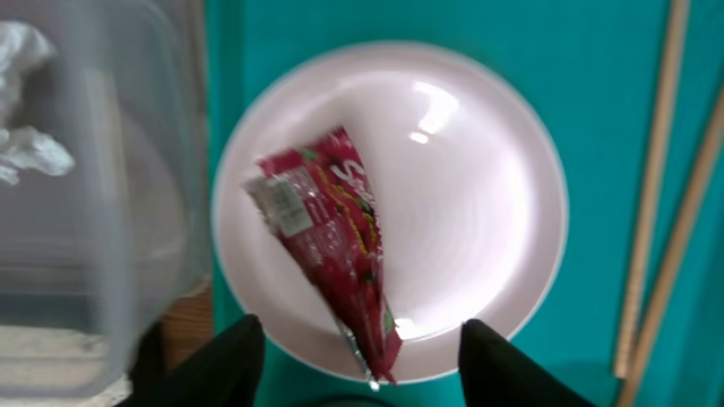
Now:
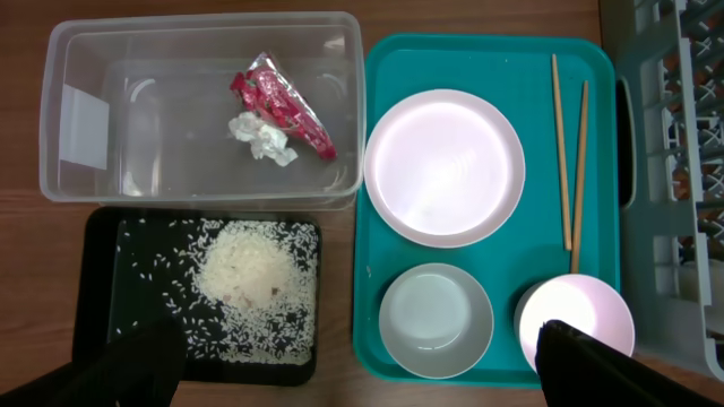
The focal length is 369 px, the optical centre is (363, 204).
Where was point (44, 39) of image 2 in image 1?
out of view
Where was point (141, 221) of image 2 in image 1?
out of view
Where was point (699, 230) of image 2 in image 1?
out of view
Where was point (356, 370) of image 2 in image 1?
out of view
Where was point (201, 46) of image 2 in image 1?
out of view
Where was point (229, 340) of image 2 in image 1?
out of view
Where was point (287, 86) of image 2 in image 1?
out of view
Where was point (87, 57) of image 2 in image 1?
out of view
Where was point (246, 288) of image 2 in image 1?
out of view
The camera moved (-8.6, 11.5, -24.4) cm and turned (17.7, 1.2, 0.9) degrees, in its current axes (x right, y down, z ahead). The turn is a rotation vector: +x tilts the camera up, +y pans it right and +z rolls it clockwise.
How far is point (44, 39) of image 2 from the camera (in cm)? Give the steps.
Match in image 1: out of view, so can't triangulate
Depth by eye ≈ 47.2 cm
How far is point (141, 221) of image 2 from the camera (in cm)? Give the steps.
Match in image 1: out of view, so can't triangulate
Depth by eye ≈ 44.6 cm
